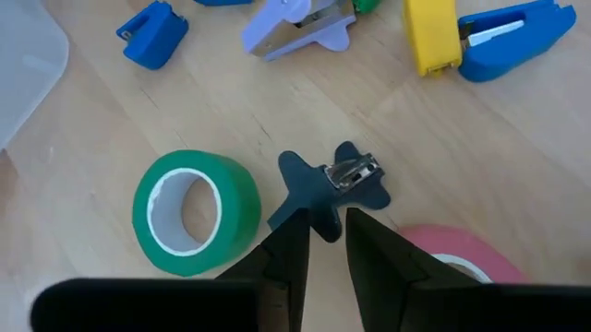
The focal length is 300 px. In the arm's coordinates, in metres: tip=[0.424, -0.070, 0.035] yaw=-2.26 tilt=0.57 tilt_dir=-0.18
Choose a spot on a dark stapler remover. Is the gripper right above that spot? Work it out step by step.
Dark stapler remover: pixel (330, 187)
Going straight down, the gripper lands at: (330, 220)
Gap right in the image ~ 0.000 m
Gap up in the image ~ 0.012 m
Image right, in the arm's axes = (cos(yaw), sin(yaw)) = (cos(-2.26), sin(-2.26)) = (-0.636, -0.772)
Image up, in the arm's axes = (-sin(yaw), cos(yaw)) = (0.772, -0.636)
Move = gap right * image right + gap up * image up = 0.000 * (-0.636, -0.772) + 0.012 * (0.772, -0.636) = (0.009, -0.008) m
Goal = tip + move = (0.424, -0.070) + (0.009, -0.008) = (0.433, -0.078) m
Distance to move = sqrt(0.009**2 + (-0.008)**2) = 0.012 m
Lined up (within 0.02 m)? 0.012 < 0.02, so yes
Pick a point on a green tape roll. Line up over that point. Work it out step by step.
Green tape roll: pixel (193, 211)
Going straight down, the gripper lands at: (330, 220)
Gap right in the image ~ -0.085 m
Gap up in the image ~ 0.004 m
Image right, in the arm's axes = (cos(yaw), sin(yaw)) = (cos(-2.26), sin(-2.26)) = (-0.636, -0.772)
Image up, in the arm's axes = (-sin(yaw), cos(yaw)) = (0.772, -0.636)
Move = gap right * image right + gap up * image up = -0.085 * (-0.636, -0.772) + 0.004 * (0.772, -0.636) = (0.057, 0.063) m
Goal = tip + move = (0.424, -0.070) + (0.057, 0.063) = (0.481, -0.007) m
Distance to move = sqrt(0.057**2 + 0.063**2) = 0.085 m
Already lined up (within 0.02 m)? 0.085 >= 0.02, so no
